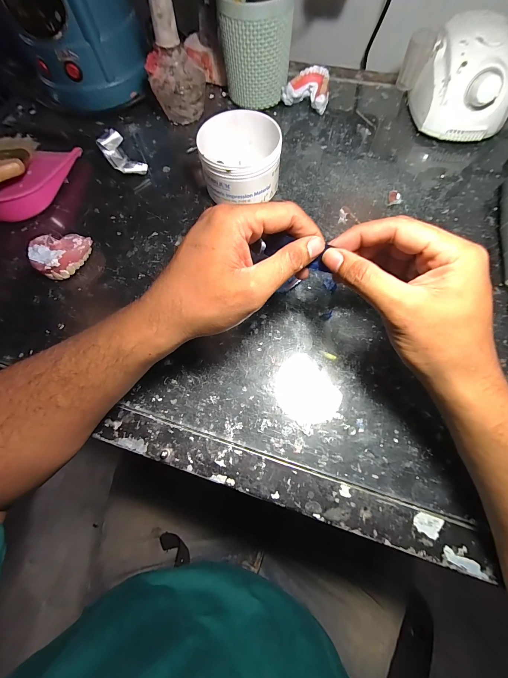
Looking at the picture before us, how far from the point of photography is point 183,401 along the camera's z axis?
253 mm

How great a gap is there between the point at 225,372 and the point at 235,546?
0.307m

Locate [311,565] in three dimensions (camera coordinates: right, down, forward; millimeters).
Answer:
(81, 322, 385)

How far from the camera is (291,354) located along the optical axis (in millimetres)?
267

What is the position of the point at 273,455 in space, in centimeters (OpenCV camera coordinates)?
(1.7, 10.1, 23.6)

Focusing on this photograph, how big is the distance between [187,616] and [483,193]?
56.0 cm

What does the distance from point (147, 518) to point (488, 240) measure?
58.3 cm

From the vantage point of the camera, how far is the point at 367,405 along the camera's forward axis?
24.7 cm

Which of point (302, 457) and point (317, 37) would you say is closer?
point (302, 457)

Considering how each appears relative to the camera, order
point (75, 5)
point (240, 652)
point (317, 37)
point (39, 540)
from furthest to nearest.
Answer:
point (39, 540), point (317, 37), point (75, 5), point (240, 652)

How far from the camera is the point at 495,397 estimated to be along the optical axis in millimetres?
166

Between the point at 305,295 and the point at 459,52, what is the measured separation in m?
0.349

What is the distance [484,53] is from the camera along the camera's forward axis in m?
0.310

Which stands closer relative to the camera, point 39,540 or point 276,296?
point 276,296

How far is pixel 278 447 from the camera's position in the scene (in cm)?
23.7

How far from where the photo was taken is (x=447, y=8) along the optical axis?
0.365 metres

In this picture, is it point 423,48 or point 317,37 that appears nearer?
point 423,48

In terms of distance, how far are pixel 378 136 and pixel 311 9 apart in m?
0.237

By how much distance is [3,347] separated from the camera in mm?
284

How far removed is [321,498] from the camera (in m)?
0.222

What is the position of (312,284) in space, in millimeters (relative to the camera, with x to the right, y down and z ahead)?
(63, -59, 293)

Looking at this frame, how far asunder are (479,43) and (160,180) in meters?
0.408

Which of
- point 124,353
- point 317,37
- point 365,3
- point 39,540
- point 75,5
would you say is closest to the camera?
point 124,353
